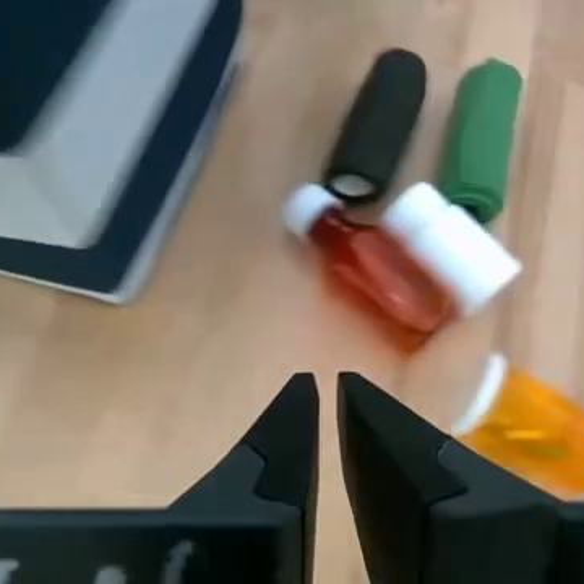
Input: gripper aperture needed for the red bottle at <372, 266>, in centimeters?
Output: Roughly 3.6 centimeters.
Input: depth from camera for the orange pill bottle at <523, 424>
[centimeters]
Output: It's roughly 24.6 centimeters from the lens.
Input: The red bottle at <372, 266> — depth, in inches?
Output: That's 10.9 inches.
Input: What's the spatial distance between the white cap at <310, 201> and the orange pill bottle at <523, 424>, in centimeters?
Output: Estimated: 15.7 centimeters.
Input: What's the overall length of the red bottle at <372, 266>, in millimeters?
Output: About 108 millimeters, I think.
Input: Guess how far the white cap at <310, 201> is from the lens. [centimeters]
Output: Somewhere near 29.5 centimeters.
